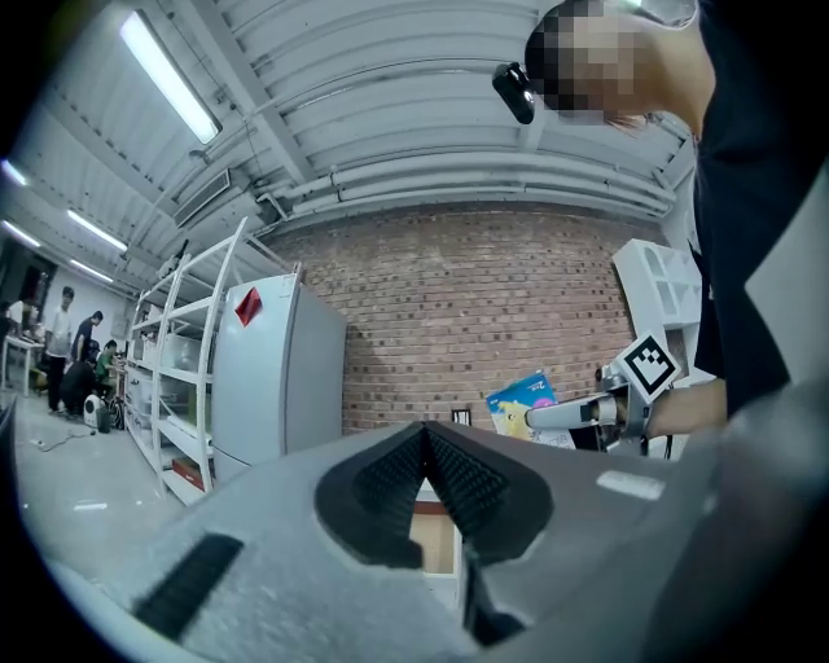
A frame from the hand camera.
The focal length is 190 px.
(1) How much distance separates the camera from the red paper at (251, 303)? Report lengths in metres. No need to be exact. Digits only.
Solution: 0.72
